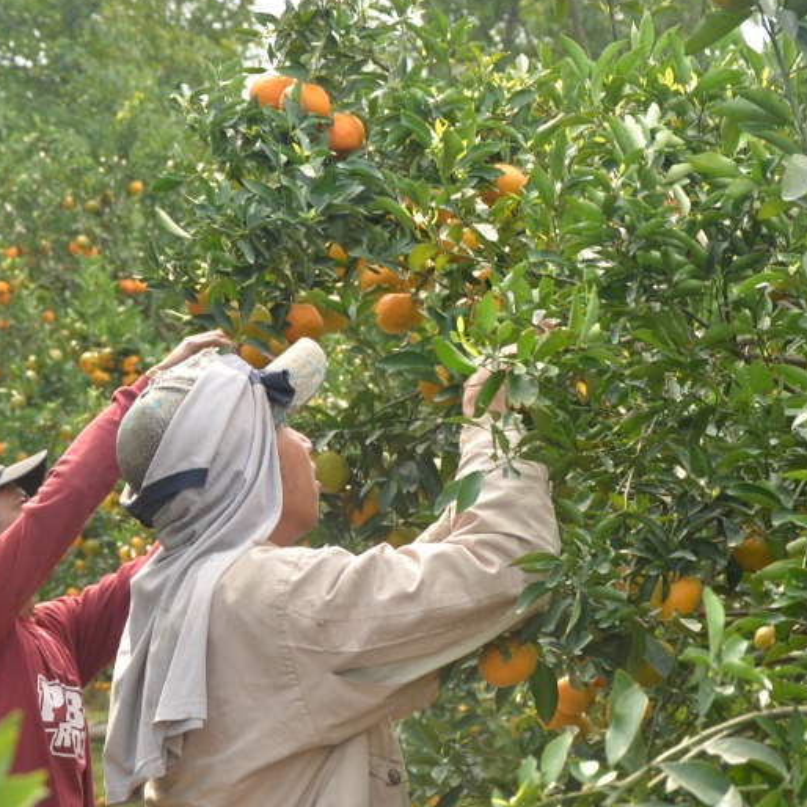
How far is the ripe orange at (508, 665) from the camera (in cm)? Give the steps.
Edges: (478, 665), (536, 665)
Actual span ≈ 8.4 cm
Span in the image = 536 − 478 = 58 px
Focal length ≈ 1710 px
Depth = focal length × actual span ÷ span in the image = 1710 × 8.4 ÷ 58 = 247.7 cm
